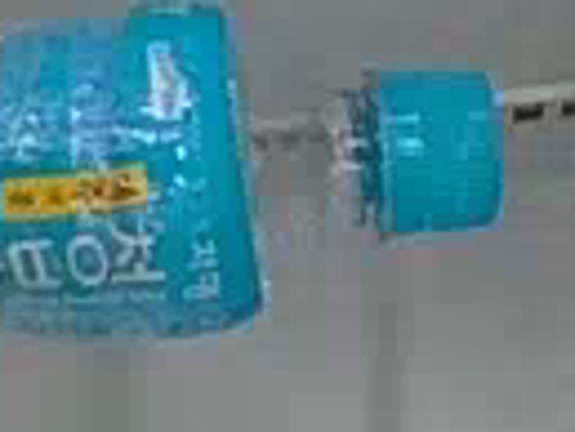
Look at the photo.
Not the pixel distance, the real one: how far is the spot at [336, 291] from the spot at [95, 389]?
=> About 85 mm.
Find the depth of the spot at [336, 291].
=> About 317 mm.
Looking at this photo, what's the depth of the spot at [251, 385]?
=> About 309 mm.
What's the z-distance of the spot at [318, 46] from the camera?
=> About 282 mm.
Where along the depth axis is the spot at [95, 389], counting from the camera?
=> About 315 mm.
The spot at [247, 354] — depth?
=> About 313 mm.
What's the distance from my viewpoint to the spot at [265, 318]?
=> About 317 mm.
